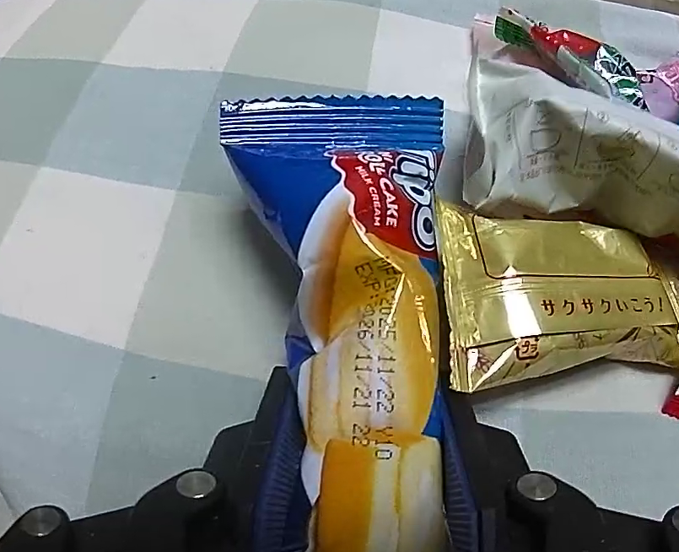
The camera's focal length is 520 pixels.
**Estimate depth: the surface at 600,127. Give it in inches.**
about 5.0 in

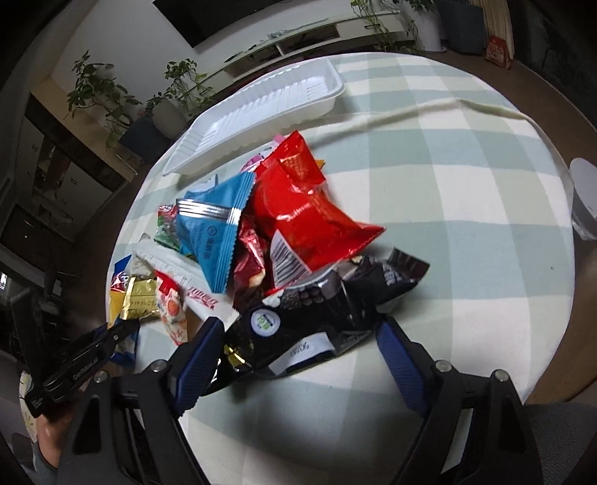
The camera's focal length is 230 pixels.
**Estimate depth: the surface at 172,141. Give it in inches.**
about 77.0 in

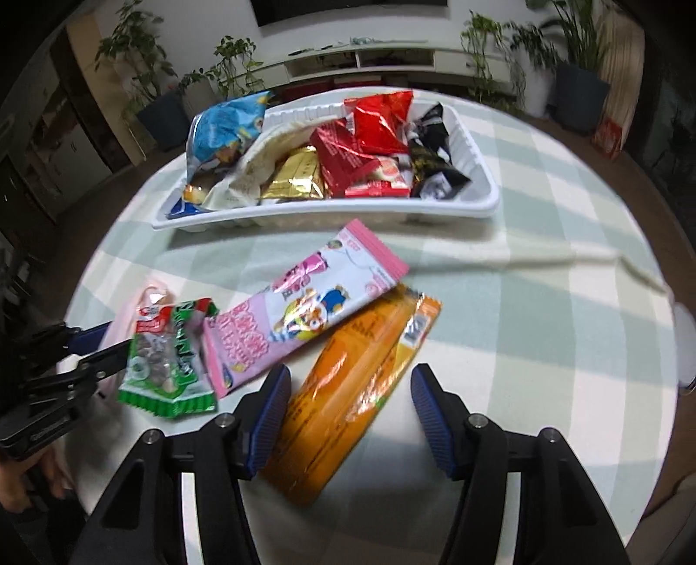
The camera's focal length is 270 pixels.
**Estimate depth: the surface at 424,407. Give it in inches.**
about 3.7 in

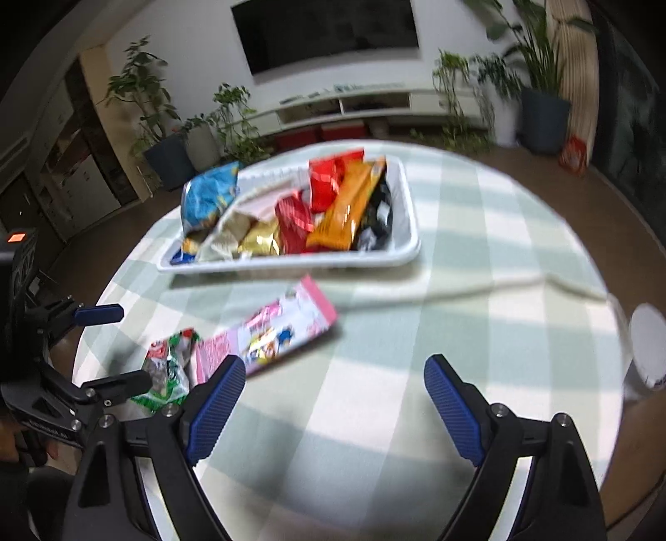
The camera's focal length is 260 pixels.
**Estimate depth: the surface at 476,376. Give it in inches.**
about 5.4 in

